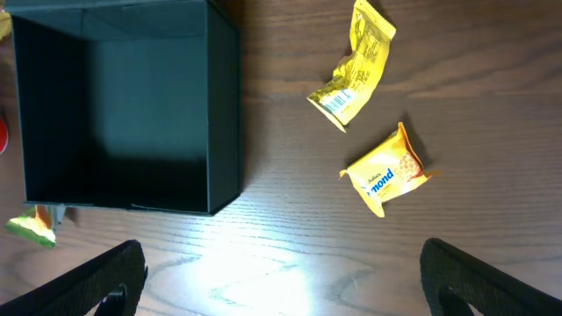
Operator: Would you say the yellow packet seen at (387, 174) is left or right of the gripper?
Robot: right
